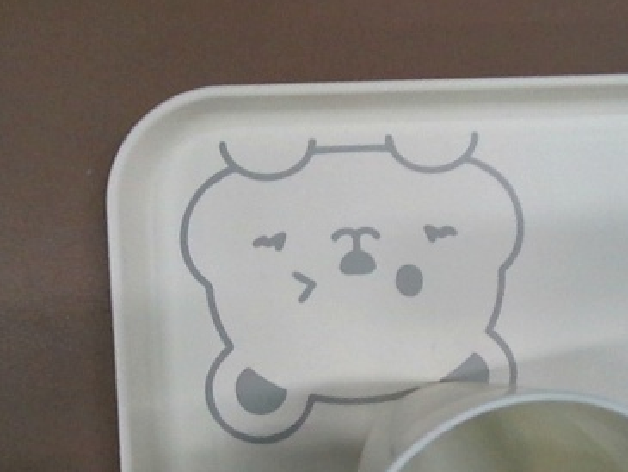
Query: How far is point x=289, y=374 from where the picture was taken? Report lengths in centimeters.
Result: ~20.0 centimeters
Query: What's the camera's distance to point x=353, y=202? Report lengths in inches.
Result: ~8.0 inches
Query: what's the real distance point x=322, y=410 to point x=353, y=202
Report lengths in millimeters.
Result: ~64 millimeters
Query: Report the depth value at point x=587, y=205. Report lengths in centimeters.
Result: ~20.3 centimeters
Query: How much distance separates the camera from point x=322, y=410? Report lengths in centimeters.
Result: ~19.9 centimeters
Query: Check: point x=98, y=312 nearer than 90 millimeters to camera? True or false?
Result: false
